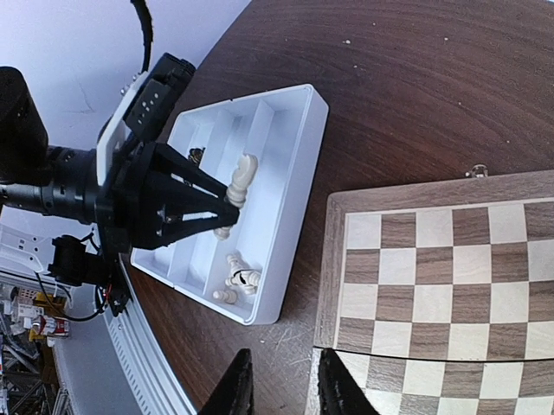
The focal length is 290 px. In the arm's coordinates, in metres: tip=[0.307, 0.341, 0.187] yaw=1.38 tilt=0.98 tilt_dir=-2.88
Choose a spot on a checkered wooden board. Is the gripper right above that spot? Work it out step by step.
Checkered wooden board: pixel (407, 386)
Where the gripper would land: (390, 338)
Offset right in the picture ≈ 0.011 m
Offset up in the picture ≈ -0.042 m
Picture right, in the arm's axes = (cos(yaw), sin(yaw)) = (cos(1.38), sin(1.38)) = (0.190, 0.982)
Picture up, in the arm's axes = (-sin(yaw), cos(yaw)) = (-0.982, 0.190)
Move = offset right × picture right + offset up × picture up = 0.011 × (0.190, 0.982) + (-0.042) × (-0.982, 0.190) = (0.043, 0.003) m
New position = tip + move = (0.307, 0.341) + (0.043, 0.003) = (0.350, 0.344) m
Distance to move = √(0.043² + 0.003²) = 0.043 m
Lined up (within 0.02 m)? 0.043 ≥ 0.02, so no
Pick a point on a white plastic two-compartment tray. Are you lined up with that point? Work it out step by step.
White plastic two-compartment tray: pixel (275, 125)
Where the gripper would land: (390, 338)
Offset right in the picture ≈ -0.116 m
Offset up in the picture ≈ 0.266 m
Picture right, in the arm's axes = (cos(yaw), sin(yaw)) = (cos(1.38), sin(1.38)) = (0.190, 0.982)
Picture up, in the arm's axes = (-sin(yaw), cos(yaw)) = (-0.982, 0.190)
Move = offset right × picture right + offset up × picture up = -0.116 × (0.190, 0.982) + 0.266 × (-0.982, 0.190) = (-0.283, -0.063) m
New position = tip + move = (0.307, 0.341) + (-0.283, -0.063) = (0.024, 0.278) m
Distance to move = √((-0.283)² + (-0.063)²) = 0.290 m
Lined up (within 0.02 m)? 0.290 ≥ 0.02, so no
